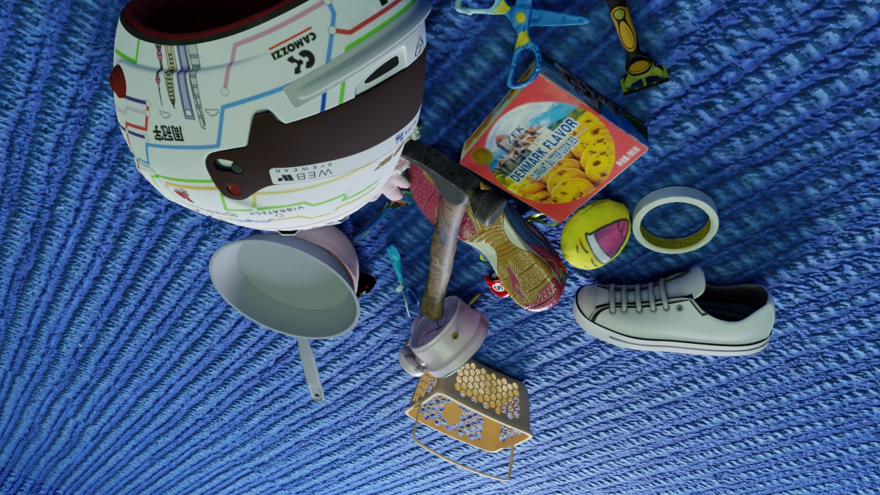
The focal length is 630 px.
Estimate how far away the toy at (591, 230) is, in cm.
74.2
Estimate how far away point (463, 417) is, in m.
0.968
